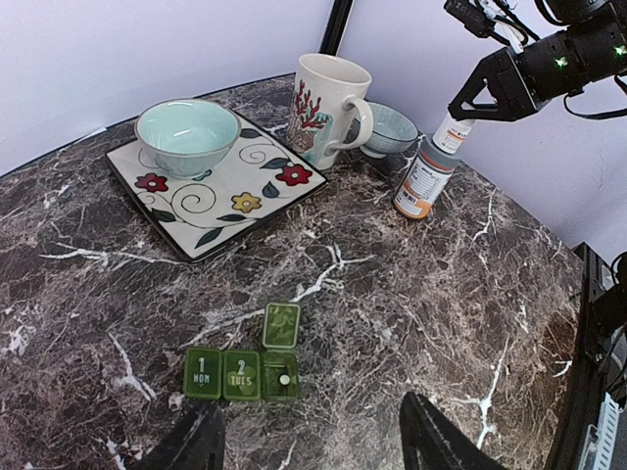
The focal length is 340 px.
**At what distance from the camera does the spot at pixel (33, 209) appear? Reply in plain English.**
From where the picture was taken, the spot at pixel (33, 209) is about 301 mm away.

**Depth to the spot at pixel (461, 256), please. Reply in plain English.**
From the viewpoint of this photo, the spot at pixel (461, 256) is 412 mm away.

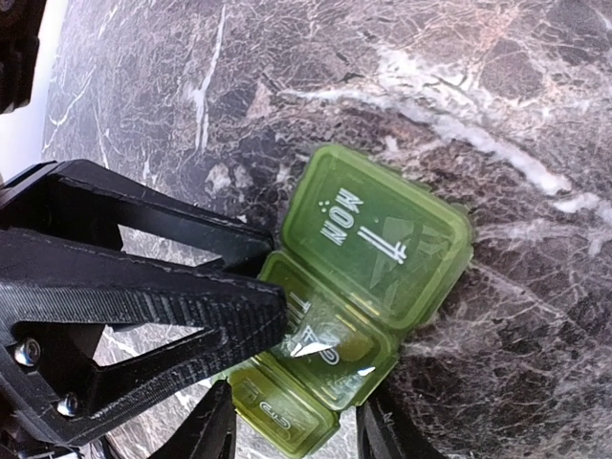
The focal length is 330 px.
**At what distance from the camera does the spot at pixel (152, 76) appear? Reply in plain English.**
From where the picture was taken, the spot at pixel (152, 76) is about 165 mm away.

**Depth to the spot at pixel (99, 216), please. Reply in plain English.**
From the viewpoint of this photo, the spot at pixel (99, 216) is 92 mm away.

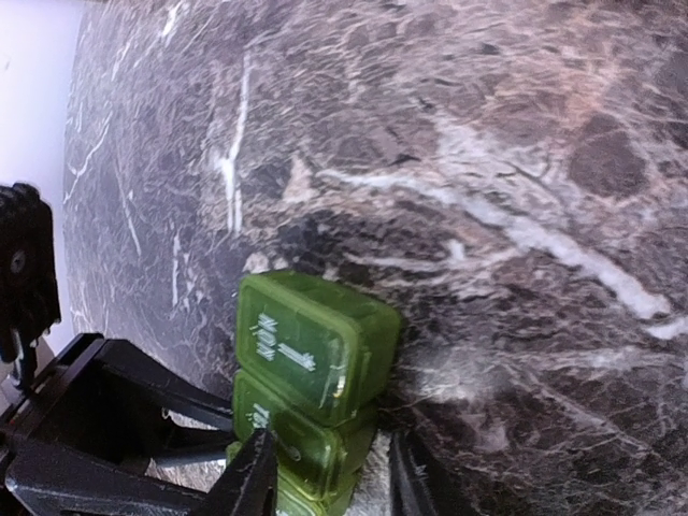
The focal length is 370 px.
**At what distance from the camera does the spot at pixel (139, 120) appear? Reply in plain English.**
From where the picture was taken, the spot at pixel (139, 120) is about 200 mm away.

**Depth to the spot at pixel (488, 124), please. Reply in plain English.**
From the viewpoint of this photo, the spot at pixel (488, 124) is 73 mm away.

